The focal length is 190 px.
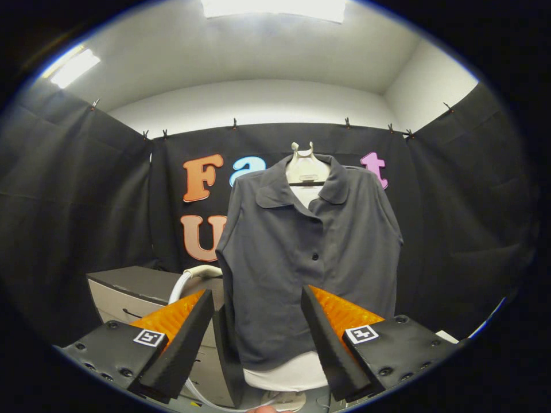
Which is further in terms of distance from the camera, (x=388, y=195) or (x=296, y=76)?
(x=296, y=76)

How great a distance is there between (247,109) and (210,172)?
106.0 centimetres

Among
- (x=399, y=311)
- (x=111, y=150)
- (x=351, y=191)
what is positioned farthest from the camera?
(x=399, y=311)

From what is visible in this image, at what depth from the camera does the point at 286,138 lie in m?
1.166

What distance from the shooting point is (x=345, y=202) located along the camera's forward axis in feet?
1.484

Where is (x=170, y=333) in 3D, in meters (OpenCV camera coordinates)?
(-0.054, 0.077, 0.065)

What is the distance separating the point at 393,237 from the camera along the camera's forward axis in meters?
0.385

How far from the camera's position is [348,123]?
46.85 inches

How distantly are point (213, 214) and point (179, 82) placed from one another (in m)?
2.140

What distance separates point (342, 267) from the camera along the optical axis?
400 mm

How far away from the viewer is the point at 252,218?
1.496 feet

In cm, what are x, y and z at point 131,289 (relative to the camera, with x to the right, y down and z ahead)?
(-44.5, 29.6, 40.2)

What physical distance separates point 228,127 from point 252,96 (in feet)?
3.005

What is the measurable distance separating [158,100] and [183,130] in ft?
4.137

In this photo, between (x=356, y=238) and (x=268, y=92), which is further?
(x=268, y=92)

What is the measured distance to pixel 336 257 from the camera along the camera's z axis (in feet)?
1.339

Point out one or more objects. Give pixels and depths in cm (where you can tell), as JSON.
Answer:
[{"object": "white curved hose", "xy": [176, 290]}, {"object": "dark grey button-front collared shirt", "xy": [310, 258], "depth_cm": 41.1}, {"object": "cream-white mannequin torso", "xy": [306, 167], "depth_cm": 50.7}, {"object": "small square black-and-white marker tag", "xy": [150, 336], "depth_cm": 5.1}]

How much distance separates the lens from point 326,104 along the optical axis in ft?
5.766
